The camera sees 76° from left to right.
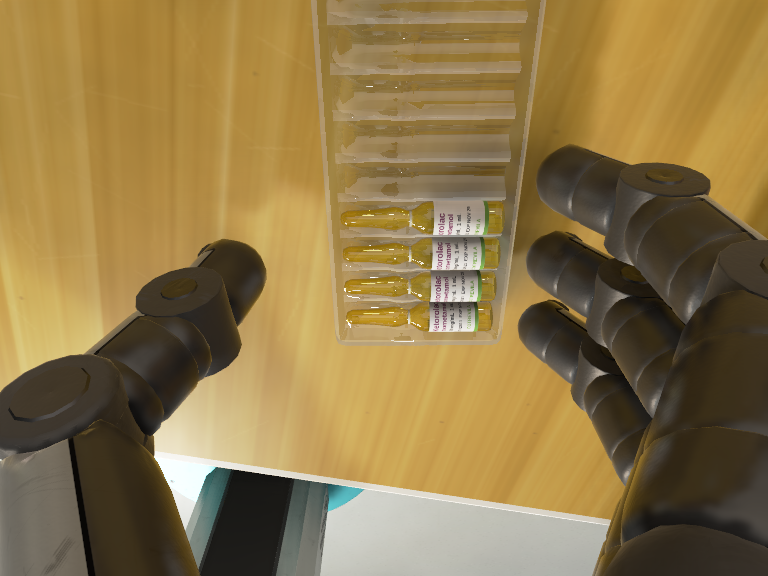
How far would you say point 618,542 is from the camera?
0.068 m

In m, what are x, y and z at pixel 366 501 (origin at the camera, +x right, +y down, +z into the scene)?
(-0.047, 0.570, 1.322)

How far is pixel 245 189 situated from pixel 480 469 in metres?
0.162

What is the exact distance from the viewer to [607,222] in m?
0.103

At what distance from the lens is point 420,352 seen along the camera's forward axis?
0.196 m

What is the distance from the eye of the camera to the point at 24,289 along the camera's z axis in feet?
0.598

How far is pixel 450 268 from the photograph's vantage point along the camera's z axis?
0.164m

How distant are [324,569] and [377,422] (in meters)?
1.499

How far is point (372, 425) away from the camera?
0.708 feet

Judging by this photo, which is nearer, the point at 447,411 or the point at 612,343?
the point at 612,343

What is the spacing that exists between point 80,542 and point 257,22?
13.0 centimetres

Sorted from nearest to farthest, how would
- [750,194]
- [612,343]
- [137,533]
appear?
[137,533] → [612,343] → [750,194]

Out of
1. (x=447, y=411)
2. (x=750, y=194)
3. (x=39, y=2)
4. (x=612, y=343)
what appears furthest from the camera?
(x=447, y=411)

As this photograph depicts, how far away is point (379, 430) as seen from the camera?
0.217 meters

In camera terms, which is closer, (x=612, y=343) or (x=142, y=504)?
(x=142, y=504)

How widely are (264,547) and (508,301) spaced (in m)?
0.733

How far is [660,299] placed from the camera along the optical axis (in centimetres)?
10.2

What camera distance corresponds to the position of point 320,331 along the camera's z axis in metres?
0.191

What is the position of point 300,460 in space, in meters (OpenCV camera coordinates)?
(-0.038, 0.079, 0.227)

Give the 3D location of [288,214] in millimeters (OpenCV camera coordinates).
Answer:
(-32, -25, 167)

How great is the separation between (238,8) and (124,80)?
4.1cm

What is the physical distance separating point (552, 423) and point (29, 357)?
0.218 m

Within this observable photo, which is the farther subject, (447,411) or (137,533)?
(447,411)
